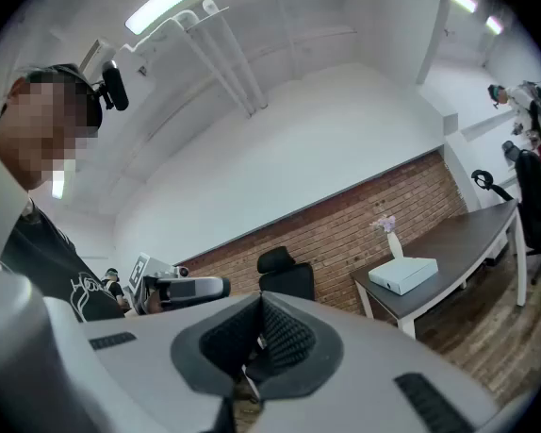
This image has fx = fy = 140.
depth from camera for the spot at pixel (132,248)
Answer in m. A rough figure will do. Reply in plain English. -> The spot at pixel (132,248) is at a depth of 1.82 m.
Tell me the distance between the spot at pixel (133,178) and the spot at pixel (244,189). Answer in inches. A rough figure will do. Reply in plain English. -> The 3D distance between the spot at pixel (133,178) and the spot at pixel (244,189) comes to 88 in.
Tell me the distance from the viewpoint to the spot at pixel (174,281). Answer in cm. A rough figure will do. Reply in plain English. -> The distance between the lens and the spot at pixel (174,281) is 17 cm.
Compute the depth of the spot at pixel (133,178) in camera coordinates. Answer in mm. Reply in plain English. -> The spot at pixel (133,178) lies at roughly 1846 mm from the camera.
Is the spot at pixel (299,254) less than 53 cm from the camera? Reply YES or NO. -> NO.
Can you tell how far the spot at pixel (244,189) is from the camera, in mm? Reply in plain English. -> From where the picture was taken, the spot at pixel (244,189) is about 1378 mm away.
